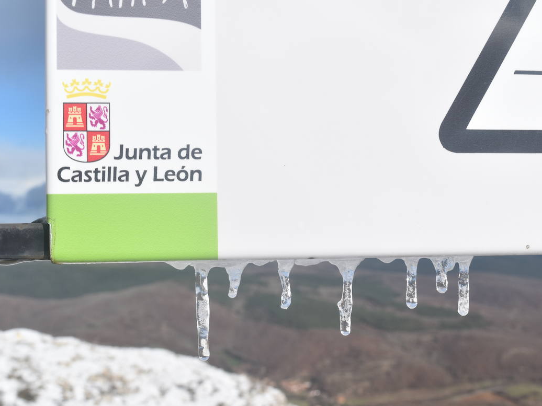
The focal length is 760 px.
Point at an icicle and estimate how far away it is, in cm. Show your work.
Pixel: (202, 312)
Opposite edges: (200, 266), (204, 360)
Size in the image = √((204 − 200)² + (360 − 266)²) = 94 px
Actual size ≈ 7.9 cm
Depth = focal length × actual size / size in the image = 760 × 7.9 / 94 = 63.9 cm
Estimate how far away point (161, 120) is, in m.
0.555
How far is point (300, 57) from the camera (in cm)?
56.3
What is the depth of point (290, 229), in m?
0.567
